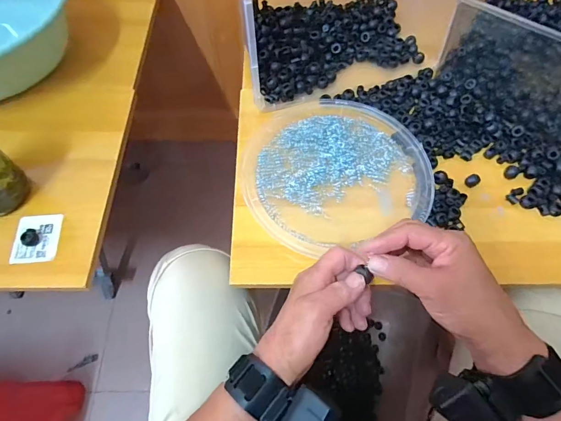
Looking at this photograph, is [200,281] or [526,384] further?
[200,281]

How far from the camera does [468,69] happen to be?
0.538 m

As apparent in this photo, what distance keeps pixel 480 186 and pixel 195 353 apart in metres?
0.405

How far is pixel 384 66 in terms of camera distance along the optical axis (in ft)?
1.846

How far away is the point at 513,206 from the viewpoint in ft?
1.501

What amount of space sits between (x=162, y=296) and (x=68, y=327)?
68.0cm

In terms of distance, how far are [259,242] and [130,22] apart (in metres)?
0.464

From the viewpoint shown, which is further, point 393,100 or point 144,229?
point 144,229

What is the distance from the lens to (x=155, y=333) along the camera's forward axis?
39.8 cm

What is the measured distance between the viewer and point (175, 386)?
371 millimetres

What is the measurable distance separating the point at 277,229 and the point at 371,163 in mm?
157

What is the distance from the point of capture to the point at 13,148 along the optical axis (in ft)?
1.691

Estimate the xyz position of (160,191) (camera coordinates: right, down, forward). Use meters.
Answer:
(-0.351, -0.054, 1.049)

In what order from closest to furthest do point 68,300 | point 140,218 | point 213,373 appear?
point 213,373 < point 68,300 < point 140,218

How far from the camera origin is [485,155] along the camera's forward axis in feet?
1.614

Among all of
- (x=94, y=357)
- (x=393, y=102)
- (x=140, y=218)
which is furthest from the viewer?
(x=140, y=218)

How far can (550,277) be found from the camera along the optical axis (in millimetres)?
432

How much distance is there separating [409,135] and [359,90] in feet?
0.347

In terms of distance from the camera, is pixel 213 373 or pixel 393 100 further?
pixel 393 100

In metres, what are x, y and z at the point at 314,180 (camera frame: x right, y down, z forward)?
(0.043, -0.037, 0.455)

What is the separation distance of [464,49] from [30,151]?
677mm

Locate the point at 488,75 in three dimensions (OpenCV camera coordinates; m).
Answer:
(0.304, -0.196, 0.525)

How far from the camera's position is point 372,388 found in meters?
0.793
